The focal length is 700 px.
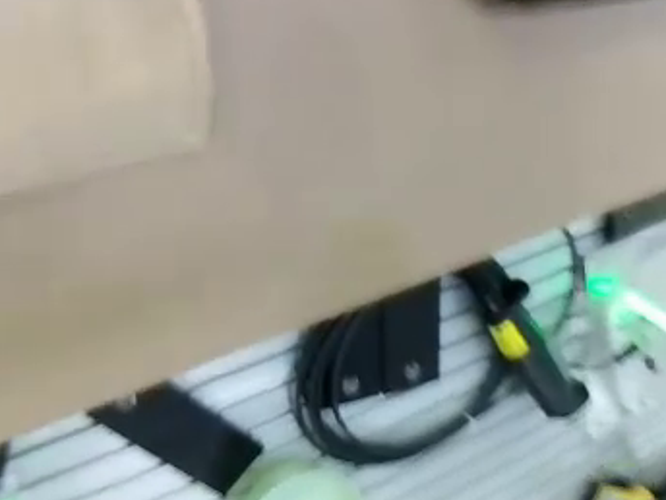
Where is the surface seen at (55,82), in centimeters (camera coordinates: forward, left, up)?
(31.2, 13.3, 8.0)

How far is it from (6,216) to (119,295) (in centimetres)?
7.9

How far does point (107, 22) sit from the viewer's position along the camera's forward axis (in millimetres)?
316

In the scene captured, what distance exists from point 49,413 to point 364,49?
28.1 cm

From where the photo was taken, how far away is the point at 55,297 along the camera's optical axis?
35.8 cm

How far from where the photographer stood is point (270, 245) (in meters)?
0.420

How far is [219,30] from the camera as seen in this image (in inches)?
14.23

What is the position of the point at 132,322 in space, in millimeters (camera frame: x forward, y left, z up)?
(387, 114, -40)

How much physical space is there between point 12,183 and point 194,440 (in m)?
0.309

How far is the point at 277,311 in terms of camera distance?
0.436 metres

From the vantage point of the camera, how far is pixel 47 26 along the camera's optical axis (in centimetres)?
29.8

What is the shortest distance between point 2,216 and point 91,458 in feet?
0.907

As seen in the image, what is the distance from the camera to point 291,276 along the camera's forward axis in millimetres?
434

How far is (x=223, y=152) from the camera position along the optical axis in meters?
0.386

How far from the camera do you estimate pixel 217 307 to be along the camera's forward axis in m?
0.413

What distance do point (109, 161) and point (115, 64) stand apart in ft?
0.165

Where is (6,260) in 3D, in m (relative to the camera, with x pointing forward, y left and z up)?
(0.337, 0.169, -0.003)
